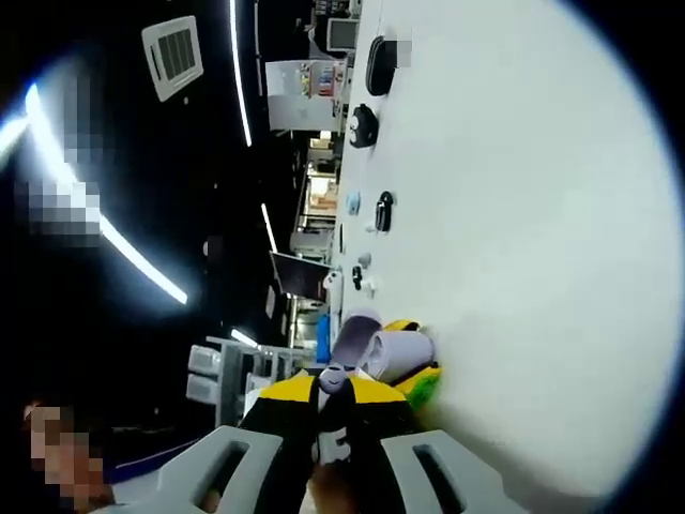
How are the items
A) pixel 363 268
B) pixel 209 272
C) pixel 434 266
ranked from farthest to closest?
pixel 209 272 → pixel 363 268 → pixel 434 266

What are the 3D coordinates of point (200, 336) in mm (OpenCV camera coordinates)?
(-2059, 1003, 2943)

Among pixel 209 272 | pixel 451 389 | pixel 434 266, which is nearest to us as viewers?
pixel 451 389

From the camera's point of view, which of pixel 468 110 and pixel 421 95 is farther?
pixel 421 95

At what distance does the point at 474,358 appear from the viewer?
77 mm

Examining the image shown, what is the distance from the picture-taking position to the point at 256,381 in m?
1.91

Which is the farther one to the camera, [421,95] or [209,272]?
[209,272]

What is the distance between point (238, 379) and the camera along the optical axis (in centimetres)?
222.7

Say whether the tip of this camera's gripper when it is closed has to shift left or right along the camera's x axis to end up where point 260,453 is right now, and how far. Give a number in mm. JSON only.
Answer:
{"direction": "left", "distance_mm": 32}

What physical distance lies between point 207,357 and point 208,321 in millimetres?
1295

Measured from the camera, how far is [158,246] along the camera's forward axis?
6.747 feet

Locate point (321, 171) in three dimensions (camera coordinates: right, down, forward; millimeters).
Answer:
(-343, -2662, 5617)

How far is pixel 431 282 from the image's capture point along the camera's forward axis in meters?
0.12

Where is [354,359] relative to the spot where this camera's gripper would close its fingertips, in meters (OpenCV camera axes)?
(0.002, 0.001, 0.009)

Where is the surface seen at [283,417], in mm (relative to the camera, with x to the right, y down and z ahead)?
(-18, 51, 66)

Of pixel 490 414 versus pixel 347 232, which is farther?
pixel 347 232

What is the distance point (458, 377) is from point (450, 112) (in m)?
0.14

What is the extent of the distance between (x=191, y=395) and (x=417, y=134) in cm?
268.2

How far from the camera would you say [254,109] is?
3648mm

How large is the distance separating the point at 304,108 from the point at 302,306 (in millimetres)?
5128

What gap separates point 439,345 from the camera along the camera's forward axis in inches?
4.28

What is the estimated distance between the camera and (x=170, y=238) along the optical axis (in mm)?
2258

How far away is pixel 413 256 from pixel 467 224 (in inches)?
2.69

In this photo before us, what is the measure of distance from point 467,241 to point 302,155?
6132 mm

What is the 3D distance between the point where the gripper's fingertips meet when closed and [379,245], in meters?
0.17

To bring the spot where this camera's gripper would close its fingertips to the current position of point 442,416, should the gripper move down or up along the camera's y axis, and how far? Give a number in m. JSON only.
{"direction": "down", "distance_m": 0.019}

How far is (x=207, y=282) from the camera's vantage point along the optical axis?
314.2 cm
